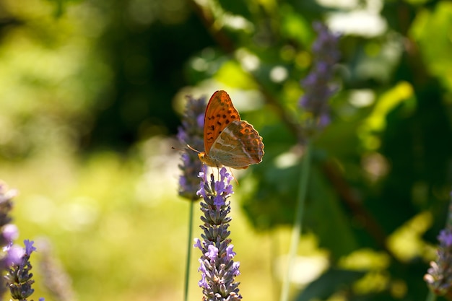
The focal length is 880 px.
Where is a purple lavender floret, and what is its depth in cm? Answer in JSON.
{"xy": [320, 76], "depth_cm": 54.4}
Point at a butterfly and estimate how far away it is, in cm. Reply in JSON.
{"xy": [229, 136], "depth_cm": 47.0}
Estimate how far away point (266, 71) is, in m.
0.624
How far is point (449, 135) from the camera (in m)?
0.650
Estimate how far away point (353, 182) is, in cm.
70.2
